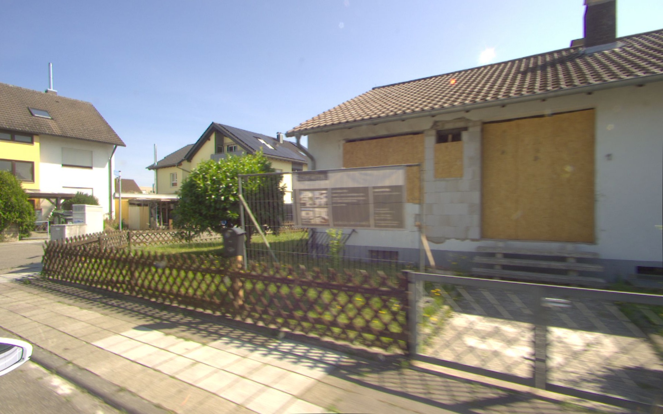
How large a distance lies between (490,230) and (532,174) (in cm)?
141

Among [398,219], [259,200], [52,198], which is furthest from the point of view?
[52,198]

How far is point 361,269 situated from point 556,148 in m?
4.59

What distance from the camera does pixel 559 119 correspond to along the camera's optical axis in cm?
677

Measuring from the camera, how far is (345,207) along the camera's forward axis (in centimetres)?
532

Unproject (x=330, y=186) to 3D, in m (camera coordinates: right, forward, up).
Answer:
(-0.01, 5.41, 0.41)

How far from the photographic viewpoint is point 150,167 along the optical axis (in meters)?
42.6

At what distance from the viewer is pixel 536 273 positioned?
6742 millimetres

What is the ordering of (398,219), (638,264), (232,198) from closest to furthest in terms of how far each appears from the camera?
(398,219) → (638,264) → (232,198)

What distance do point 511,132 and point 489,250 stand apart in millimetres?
2531

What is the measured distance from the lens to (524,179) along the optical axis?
23.4ft

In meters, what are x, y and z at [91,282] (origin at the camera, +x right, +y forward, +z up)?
(-4.52, 6.37, -1.26)

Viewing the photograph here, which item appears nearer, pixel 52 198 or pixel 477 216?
pixel 477 216

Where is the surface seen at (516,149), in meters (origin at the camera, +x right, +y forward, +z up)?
(3.91, 7.19, 1.31)

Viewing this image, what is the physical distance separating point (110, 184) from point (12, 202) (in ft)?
35.6

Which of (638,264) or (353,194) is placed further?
(638,264)

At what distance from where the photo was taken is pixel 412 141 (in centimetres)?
804

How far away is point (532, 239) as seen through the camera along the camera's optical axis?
23.2 ft

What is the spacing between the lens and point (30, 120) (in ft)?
77.1

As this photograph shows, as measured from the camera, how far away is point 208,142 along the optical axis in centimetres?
3909

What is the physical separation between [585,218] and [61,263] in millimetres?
10555

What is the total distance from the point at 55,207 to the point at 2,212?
8.66m
